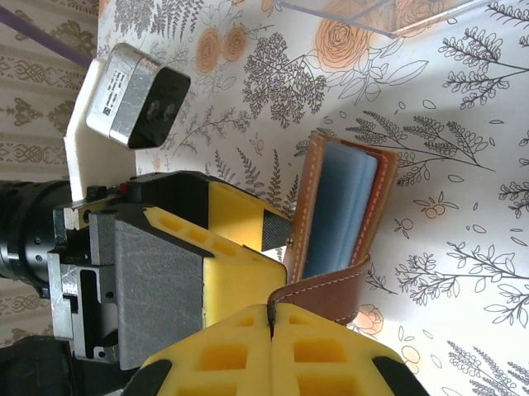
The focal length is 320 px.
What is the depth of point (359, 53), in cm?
17.7
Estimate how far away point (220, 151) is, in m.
0.276
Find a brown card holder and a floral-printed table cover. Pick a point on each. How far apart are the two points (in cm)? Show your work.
Brown card holder: pixel (329, 294), depth ≈ 11.3 cm
Floral-printed table cover: pixel (438, 95), depth ≈ 14.7 cm
Difference across the image ≈ 10.0 cm
Depth difference = 14.7 - 11.3 = 3.4 cm
Distance = √(difference across the image² + depth difference²) = √(10.0² + 3.4²) = 10.6 cm
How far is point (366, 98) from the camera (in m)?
0.174
